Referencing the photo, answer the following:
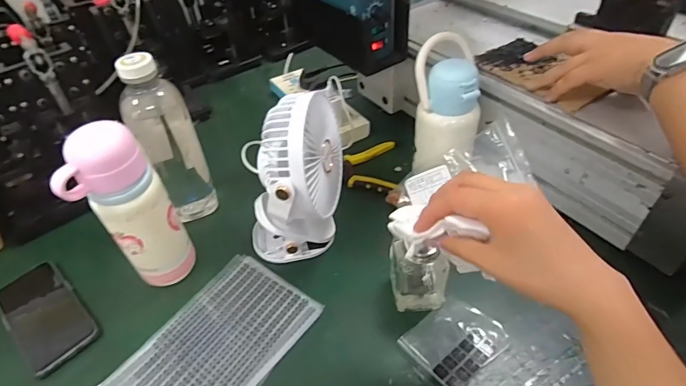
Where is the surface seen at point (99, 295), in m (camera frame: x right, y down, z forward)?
(-0.312, 0.131, 0.508)

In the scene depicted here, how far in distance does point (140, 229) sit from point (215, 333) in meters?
0.144

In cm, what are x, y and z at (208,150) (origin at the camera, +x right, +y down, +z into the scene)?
(-24.1, -7.5, 72.7)

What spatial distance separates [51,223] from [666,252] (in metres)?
0.813

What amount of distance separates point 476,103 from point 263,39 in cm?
64.6

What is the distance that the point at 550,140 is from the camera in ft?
1.680

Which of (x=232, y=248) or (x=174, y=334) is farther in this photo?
(x=232, y=248)

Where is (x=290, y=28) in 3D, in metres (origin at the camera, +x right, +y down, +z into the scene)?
(-0.133, -0.409, 1.033)

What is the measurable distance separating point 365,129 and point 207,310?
396mm

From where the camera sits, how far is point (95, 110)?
0.635 meters

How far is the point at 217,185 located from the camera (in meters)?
0.651

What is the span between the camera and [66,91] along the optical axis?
57.5cm

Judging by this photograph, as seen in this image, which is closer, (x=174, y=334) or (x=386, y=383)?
(x=386, y=383)

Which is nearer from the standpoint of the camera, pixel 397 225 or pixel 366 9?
pixel 397 225

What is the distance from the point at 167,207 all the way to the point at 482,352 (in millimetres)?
382

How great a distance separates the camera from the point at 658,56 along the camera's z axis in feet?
1.335

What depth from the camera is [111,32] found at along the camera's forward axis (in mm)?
719

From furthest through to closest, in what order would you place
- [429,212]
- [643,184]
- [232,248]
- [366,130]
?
[366,130] > [232,248] > [643,184] > [429,212]

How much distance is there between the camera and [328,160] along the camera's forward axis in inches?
19.13

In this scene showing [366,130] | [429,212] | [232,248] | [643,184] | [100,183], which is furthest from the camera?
[366,130]

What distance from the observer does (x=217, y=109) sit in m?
0.813

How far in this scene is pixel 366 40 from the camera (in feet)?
1.865

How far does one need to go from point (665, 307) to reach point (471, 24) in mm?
493
